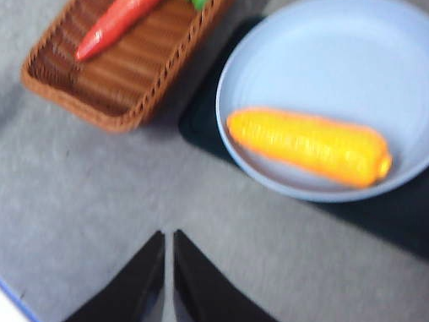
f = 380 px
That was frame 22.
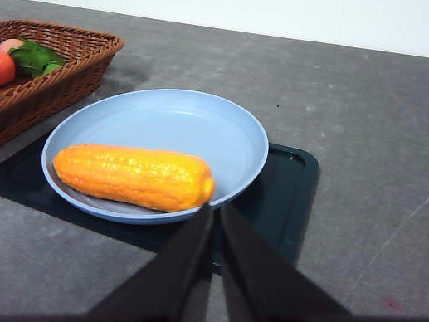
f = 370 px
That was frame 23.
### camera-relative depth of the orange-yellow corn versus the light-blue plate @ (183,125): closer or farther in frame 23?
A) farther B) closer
B) closer

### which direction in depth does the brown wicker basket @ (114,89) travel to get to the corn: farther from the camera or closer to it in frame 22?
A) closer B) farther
A) closer

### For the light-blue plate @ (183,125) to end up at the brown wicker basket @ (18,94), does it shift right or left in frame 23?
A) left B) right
A) left

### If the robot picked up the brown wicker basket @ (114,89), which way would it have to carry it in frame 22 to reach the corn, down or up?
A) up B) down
B) down

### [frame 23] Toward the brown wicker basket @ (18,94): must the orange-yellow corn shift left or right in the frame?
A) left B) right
A) left

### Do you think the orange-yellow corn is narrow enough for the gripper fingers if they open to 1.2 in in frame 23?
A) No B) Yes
A) No

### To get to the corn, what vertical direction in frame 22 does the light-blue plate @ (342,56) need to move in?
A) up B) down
B) down

